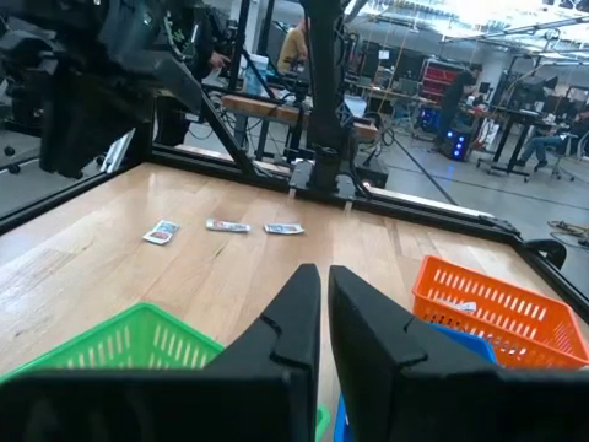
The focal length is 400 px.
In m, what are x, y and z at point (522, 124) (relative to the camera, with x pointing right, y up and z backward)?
(2.269, 0.962, -4.095)

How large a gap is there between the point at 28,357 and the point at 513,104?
465.1 cm

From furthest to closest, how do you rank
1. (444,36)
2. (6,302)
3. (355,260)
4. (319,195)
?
(444,36) > (319,195) > (355,260) > (6,302)

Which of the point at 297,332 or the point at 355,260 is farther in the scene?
the point at 355,260

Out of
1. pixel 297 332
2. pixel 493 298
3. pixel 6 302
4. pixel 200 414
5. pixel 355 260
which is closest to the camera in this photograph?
pixel 200 414

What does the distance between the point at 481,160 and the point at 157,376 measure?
470.6 cm

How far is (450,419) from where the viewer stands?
0.148ft

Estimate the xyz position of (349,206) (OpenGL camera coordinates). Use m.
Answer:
(0.105, 0.027, -0.789)

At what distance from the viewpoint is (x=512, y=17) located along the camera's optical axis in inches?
149.51

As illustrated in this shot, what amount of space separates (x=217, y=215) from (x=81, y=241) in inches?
8.48

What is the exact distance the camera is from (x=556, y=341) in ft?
1.394

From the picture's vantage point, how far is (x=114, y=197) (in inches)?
24.76

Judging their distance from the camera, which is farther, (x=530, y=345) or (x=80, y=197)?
(x=80, y=197)

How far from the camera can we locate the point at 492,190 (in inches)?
142.80

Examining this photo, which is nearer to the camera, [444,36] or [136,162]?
[136,162]

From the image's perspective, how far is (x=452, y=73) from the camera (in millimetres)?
3971

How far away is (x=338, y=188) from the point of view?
31.47 inches

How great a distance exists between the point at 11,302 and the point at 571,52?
15.769 feet

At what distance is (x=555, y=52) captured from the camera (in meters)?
3.882

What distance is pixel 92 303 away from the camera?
0.381 m

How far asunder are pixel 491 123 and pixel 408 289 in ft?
13.761

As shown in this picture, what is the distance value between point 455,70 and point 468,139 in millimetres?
676

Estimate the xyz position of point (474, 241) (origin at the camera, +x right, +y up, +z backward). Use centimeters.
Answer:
(33.7, -3.8, -76.9)
